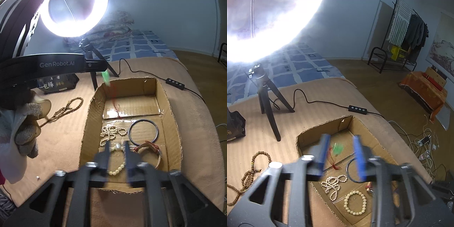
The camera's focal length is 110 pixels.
Prompt: How far is the point at (87, 76) from me, looking through this camera?
Response: 48.2 cm

Prompt: With the tan bedspread at (63, 140) as zero, what's the depth of the point at (157, 61)?
Response: 15.4 cm

Prompt: how about the cardboard box at (170, 112), is it farther than 30 cm from the camera
Response: nope

Prompt: I need to know if the point at (160, 96) is closer than 20 cm to the camera.
Response: nope

